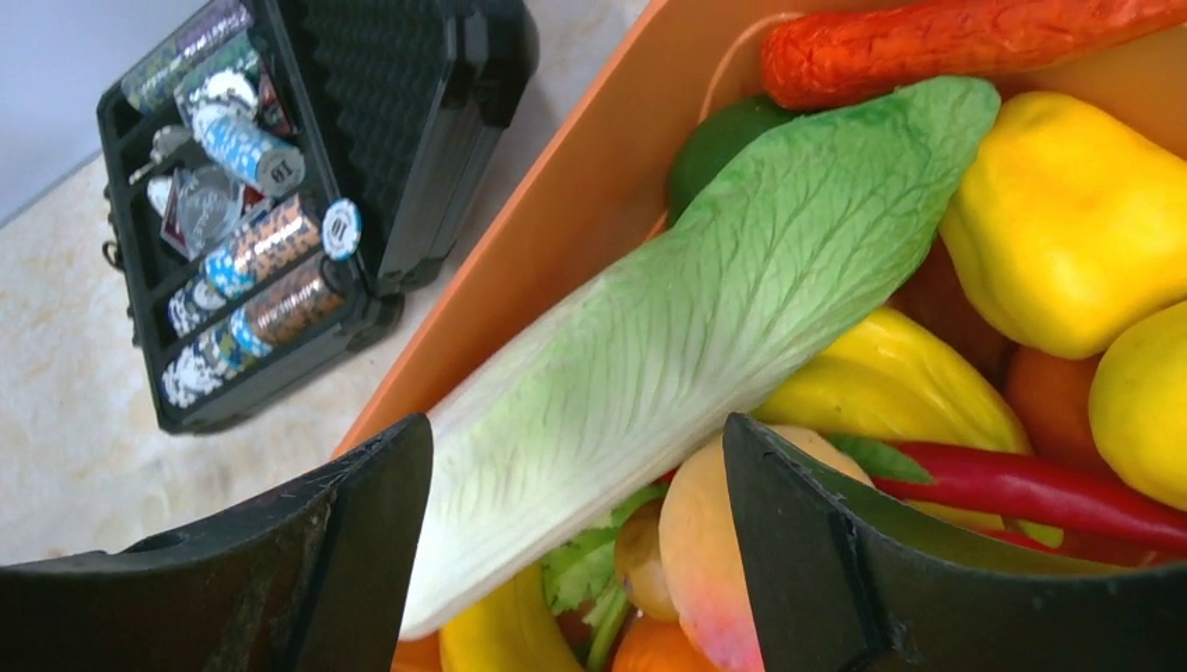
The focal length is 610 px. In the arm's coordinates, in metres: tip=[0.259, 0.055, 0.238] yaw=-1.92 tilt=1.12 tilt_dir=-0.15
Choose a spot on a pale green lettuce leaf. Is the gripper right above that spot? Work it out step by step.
Pale green lettuce leaf: pixel (700, 294)
Going straight down, the gripper lands at: (653, 437)
Offset right in the picture ≈ 0.019 m
Offset up in the picture ≈ 0.046 m
Picture right, in the arm's axes = (cos(yaw), sin(yaw)) = (cos(-1.92), sin(-1.92)) = (-0.342, -0.940)
Picture up, in the arm's axes = (-sin(yaw), cos(yaw)) = (0.940, -0.342)
Move = offset right × picture right + offset up × picture up = 0.019 × (-0.342, -0.940) + 0.046 × (0.940, -0.342) = (0.037, -0.034) m
New position = tip + move = (0.259, 0.055) + (0.037, -0.034) = (0.296, 0.021) m
Distance to move = √(0.037² + (-0.034)²) = 0.050 m
Lined up (within 0.02 m)? 0.050 ≥ 0.02, so no
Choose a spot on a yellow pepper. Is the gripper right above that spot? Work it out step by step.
Yellow pepper: pixel (1071, 224)
Going straight down, the gripper lands at: (653, 437)
Offset right in the picture ≈ 0.135 m
Offset up in the picture ≈ 0.066 m
Picture right, in the arm's axes = (cos(yaw), sin(yaw)) = (cos(-1.92), sin(-1.92)) = (-0.342, -0.940)
Picture up, in the arm's axes = (-sin(yaw), cos(yaw)) = (0.940, -0.342)
Move = offset right × picture right + offset up × picture up = 0.135 × (-0.342, -0.940) + 0.066 × (0.940, -0.342) = (0.016, -0.149) m
New position = tip + move = (0.259, 0.055) + (0.016, -0.149) = (0.275, -0.094) m
Distance to move = √(0.016² + (-0.149)²) = 0.150 m
Lined up (within 0.02 m)? 0.150 ≥ 0.02, so no
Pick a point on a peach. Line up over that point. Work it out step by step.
Peach: pixel (707, 560)
Going straight down, the gripper lands at: (653, 437)
Offset right in the picture ≈ 0.019 m
Offset up in the picture ≈ -0.039 m
Picture right, in the arm's axes = (cos(yaw), sin(yaw)) = (cos(-1.92), sin(-1.92)) = (-0.342, -0.940)
Picture up, in the arm's axes = (-sin(yaw), cos(yaw)) = (0.940, -0.342)
Move = offset right × picture right + offset up × picture up = 0.019 × (-0.342, -0.940) + (-0.039) × (0.940, -0.342) = (-0.043, -0.005) m
New position = tip + move = (0.259, 0.055) + (-0.043, -0.005) = (0.216, 0.050) m
Distance to move = √((-0.043)² + (-0.005)²) = 0.043 m
Lined up before the move (within 0.02 m)? 0.043 ≥ 0.02, so no
